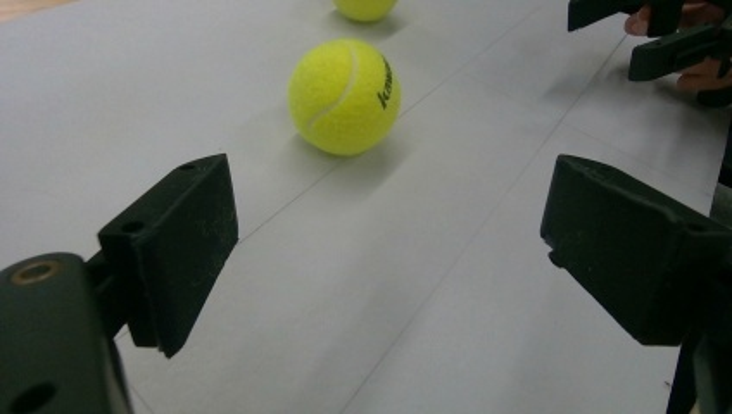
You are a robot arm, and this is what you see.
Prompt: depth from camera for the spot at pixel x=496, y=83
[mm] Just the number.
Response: 315

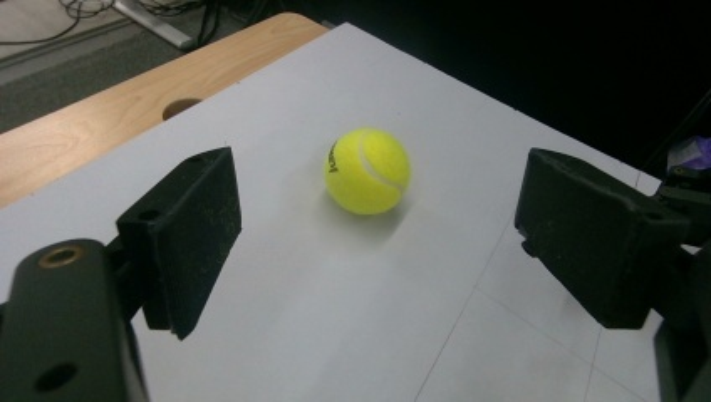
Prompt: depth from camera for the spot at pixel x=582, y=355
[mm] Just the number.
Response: 256

